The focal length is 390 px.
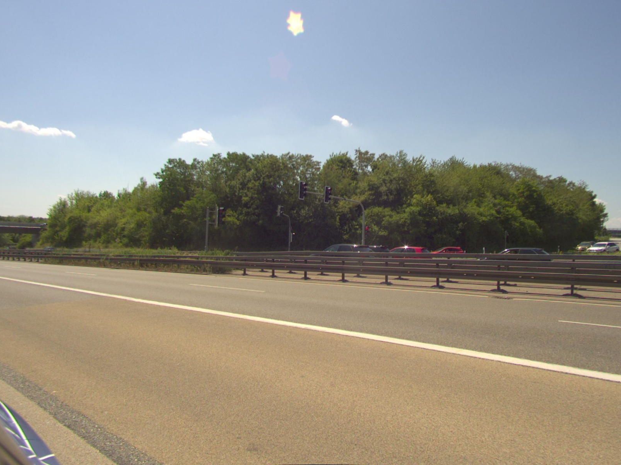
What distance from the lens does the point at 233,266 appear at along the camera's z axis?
19717mm

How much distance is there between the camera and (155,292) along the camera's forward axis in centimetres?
1221

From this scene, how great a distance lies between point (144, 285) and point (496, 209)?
56.8 metres

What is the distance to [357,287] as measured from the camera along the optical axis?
561 inches

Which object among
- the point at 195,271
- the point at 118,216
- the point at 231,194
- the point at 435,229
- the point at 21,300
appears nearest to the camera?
the point at 21,300

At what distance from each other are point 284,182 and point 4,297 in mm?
47866

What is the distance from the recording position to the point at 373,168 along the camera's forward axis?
70.5 metres

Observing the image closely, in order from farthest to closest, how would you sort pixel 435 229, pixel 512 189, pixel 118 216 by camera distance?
pixel 118 216 → pixel 512 189 → pixel 435 229

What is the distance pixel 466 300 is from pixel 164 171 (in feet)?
229

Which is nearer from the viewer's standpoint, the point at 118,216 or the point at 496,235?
the point at 496,235

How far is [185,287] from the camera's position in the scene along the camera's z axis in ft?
46.4

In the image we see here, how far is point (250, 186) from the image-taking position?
56692mm

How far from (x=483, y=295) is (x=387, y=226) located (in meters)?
43.0

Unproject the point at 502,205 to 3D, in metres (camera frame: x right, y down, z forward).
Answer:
(30.26, -4.11, 60.03)

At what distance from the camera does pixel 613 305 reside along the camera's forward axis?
30.4 ft

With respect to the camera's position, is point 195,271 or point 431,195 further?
point 431,195

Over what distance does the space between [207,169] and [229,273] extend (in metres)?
50.6

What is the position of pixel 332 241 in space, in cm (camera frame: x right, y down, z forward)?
(319, 123, 5478)

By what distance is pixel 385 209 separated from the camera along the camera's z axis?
190 feet

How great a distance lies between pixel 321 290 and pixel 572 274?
7483mm

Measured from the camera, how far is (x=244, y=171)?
63850 mm

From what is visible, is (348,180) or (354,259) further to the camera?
(348,180)

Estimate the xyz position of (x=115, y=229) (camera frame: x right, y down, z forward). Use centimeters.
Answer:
(-3736, -51, 7543)
